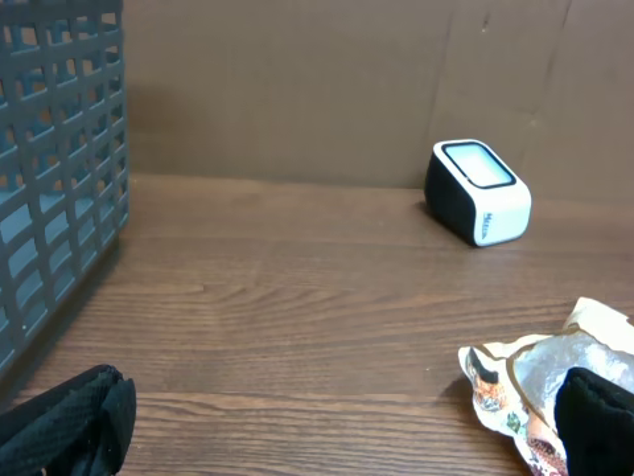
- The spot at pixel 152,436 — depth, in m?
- 0.268 m
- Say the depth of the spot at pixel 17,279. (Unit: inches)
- 9.9 in
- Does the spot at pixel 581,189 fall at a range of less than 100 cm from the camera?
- yes
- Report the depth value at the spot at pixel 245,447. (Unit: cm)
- 26.5 cm
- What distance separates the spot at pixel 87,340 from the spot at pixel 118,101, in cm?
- 19.4 cm
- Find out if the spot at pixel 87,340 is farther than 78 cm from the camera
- no
